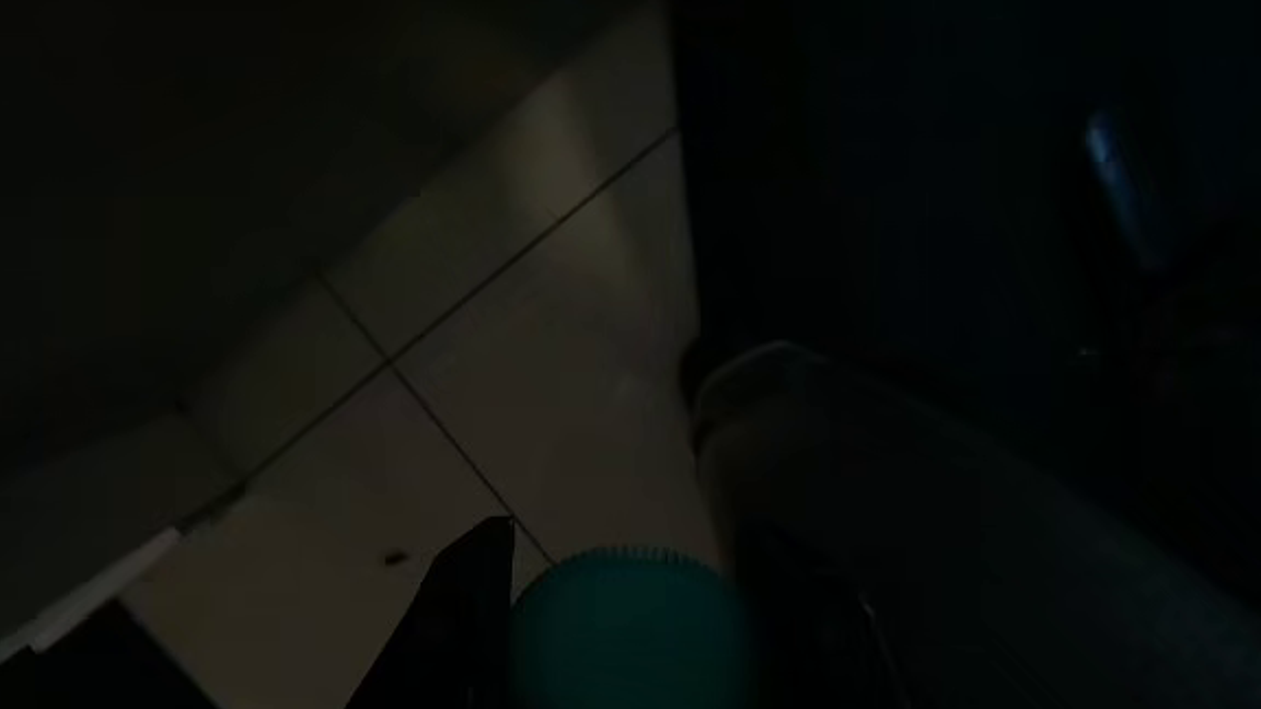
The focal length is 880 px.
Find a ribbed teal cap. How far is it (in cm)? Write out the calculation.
Location: (631, 666)
Opposite edges: (511, 698), (754, 698)
Span in pixels = 754 − 511 = 243 px
Physical span ≈ 2.5 cm
Distance from the camera = focal length × physical span ÷ span in pixels = 880 × 2.5 ÷ 243 = 9.1 cm
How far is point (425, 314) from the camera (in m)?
0.603
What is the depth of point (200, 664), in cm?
68.0
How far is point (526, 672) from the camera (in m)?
0.090
